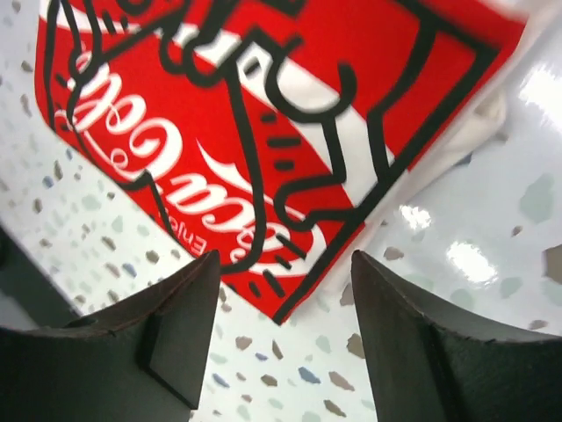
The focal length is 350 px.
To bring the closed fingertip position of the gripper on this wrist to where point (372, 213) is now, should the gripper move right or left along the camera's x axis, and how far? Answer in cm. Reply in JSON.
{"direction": "right", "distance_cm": 4.3}

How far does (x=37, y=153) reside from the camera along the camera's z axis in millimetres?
328

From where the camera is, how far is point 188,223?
22.9 cm

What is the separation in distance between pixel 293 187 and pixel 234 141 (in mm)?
41

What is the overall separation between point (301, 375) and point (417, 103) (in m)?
0.216

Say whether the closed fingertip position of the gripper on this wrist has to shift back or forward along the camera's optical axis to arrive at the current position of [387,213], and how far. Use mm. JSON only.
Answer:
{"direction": "forward", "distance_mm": 40}

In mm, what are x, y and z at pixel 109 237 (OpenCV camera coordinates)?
(-168, 20, 322)

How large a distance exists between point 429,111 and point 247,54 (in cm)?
9.0

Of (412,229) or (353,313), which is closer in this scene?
(412,229)

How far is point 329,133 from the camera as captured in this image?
163mm

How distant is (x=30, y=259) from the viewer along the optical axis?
41.9 cm

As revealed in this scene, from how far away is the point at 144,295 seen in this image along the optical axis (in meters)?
0.093

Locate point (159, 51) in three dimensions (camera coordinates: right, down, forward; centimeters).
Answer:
(-7.1, -9.1, 18.9)

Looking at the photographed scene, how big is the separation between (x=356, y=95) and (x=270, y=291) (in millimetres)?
133

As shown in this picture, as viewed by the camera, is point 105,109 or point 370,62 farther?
point 105,109

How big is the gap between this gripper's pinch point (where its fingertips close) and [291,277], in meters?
0.067

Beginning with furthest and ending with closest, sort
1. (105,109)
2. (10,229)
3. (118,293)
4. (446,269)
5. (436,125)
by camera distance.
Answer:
1. (10,229)
2. (118,293)
3. (105,109)
4. (446,269)
5. (436,125)

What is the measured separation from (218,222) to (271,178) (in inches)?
2.08

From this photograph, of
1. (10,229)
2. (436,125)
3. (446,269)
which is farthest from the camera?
(10,229)

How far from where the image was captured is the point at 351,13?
14.4 centimetres

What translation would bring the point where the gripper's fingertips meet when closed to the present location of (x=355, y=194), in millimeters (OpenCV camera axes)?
(34, -29, 21)

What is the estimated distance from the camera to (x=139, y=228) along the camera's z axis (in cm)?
29.6

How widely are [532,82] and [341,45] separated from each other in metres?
0.080

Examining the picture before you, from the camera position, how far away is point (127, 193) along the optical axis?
0.821 feet

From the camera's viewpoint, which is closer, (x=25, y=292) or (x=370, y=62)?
(x=370, y=62)

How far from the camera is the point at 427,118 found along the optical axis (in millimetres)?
144

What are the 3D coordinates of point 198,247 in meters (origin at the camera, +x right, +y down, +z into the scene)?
(-0.061, 0.021, 0.235)
